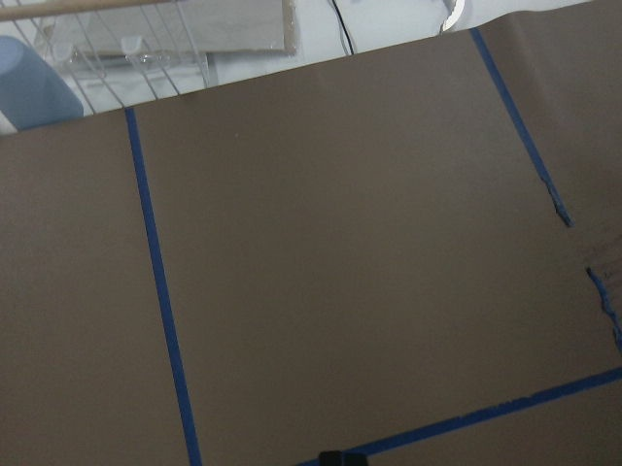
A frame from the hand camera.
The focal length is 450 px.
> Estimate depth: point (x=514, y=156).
around 45.3 centimeters
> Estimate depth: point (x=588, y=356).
around 39.4 centimeters
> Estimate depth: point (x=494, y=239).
around 42.8 centimeters
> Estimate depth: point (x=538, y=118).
around 46.6 centimeters
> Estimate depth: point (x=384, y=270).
around 42.0 centimeters
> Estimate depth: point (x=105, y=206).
around 43.8 centimeters
